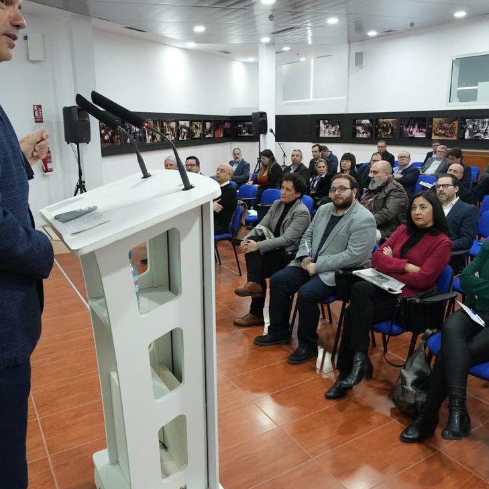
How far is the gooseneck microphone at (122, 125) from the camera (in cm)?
134.0
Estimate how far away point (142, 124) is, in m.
1.32
